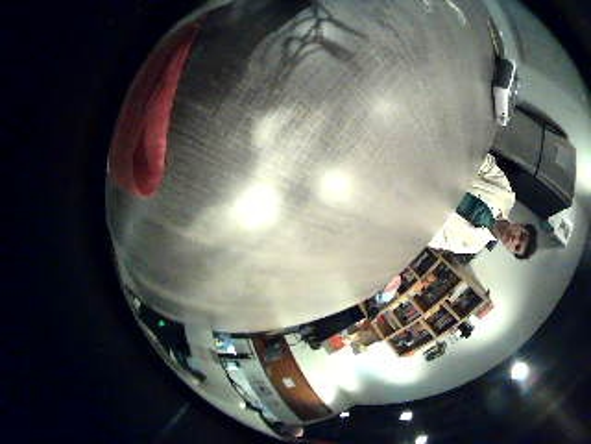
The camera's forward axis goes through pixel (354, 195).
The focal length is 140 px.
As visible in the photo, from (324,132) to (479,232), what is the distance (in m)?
0.98

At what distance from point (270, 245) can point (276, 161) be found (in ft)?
0.21

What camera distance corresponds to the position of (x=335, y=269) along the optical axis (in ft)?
0.53

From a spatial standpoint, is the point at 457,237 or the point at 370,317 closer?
the point at 457,237

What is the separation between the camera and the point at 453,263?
1392 mm

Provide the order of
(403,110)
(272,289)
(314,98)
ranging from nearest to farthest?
(314,98), (403,110), (272,289)

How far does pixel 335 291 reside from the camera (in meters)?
0.20

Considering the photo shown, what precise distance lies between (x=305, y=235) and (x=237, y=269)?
69 millimetres

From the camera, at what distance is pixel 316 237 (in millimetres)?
114

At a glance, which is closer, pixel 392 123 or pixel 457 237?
pixel 392 123

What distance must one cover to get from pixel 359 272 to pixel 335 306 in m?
0.14

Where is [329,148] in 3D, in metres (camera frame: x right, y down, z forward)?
(-0.015, -0.028, 0.080)

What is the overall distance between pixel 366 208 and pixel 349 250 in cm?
6.1

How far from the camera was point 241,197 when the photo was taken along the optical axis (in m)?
0.07

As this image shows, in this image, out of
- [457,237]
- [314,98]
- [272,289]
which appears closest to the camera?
[314,98]

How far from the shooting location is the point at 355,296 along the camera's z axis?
11.64 inches

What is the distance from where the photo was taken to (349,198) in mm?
111

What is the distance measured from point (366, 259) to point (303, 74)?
0.21 m

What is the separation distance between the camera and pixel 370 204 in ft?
0.42

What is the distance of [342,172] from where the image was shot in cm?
9.5

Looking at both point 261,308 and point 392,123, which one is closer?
point 392,123

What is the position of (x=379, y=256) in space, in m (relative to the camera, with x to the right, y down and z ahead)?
(0.040, 0.099, 0.214)

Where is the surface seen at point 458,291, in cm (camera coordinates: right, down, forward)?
(120.2, 110.5, 114.1)
